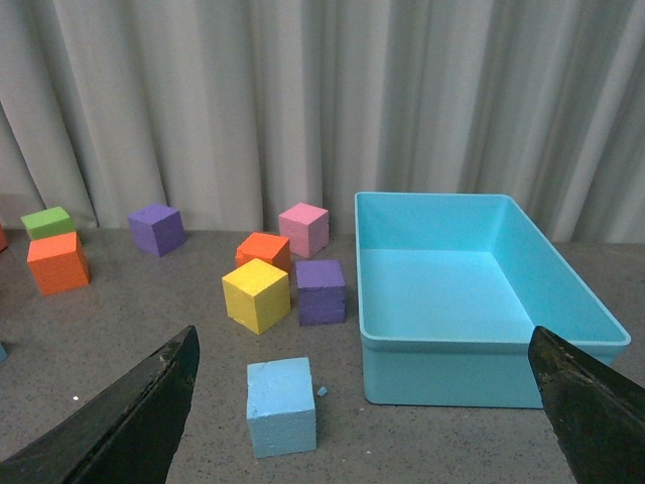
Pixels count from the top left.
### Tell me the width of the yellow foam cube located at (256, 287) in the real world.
8.0 cm

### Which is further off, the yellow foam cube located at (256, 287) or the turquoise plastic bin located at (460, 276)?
the turquoise plastic bin

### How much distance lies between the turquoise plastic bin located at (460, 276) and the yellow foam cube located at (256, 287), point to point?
31.0 cm

